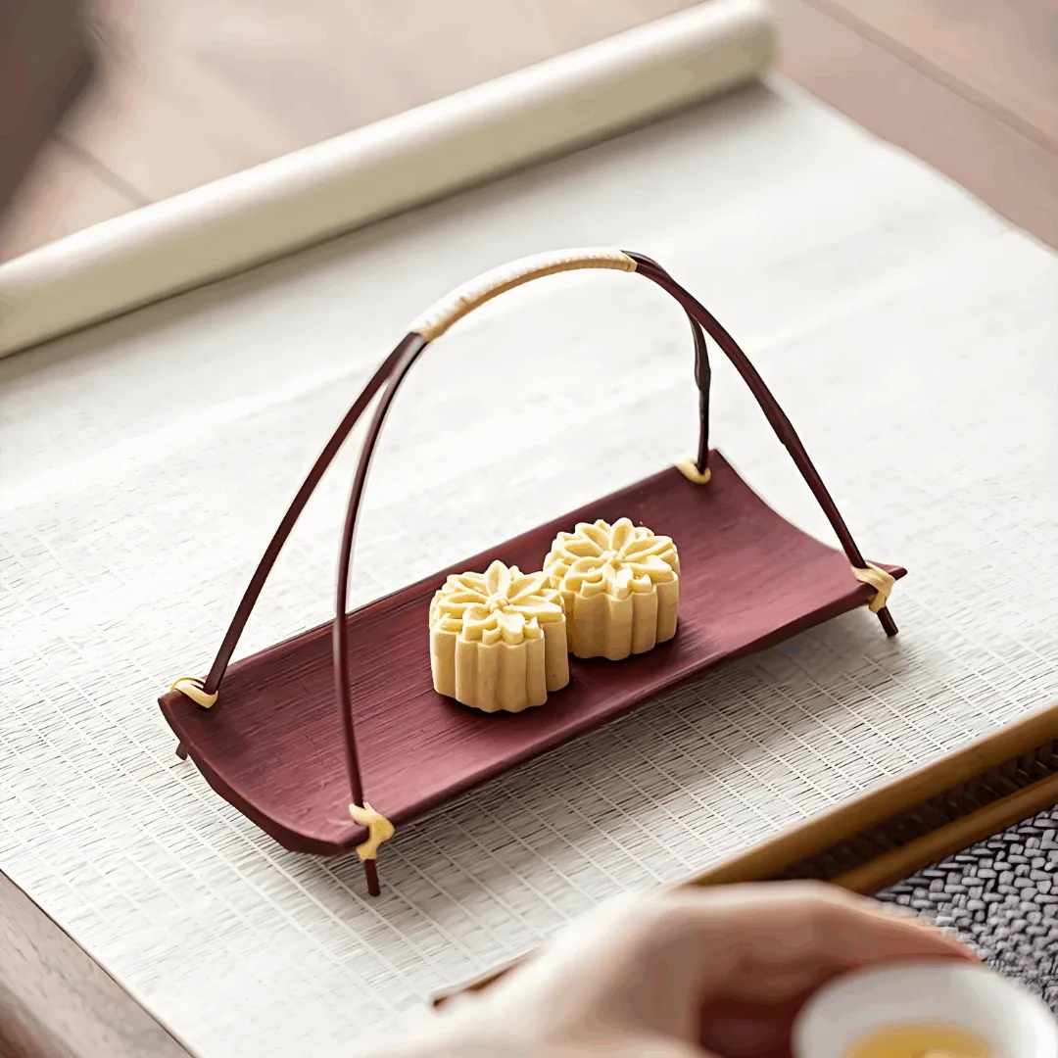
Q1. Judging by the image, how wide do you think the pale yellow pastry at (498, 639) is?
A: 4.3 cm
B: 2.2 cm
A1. A

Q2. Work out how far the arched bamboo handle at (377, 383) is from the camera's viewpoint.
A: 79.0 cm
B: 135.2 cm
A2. A

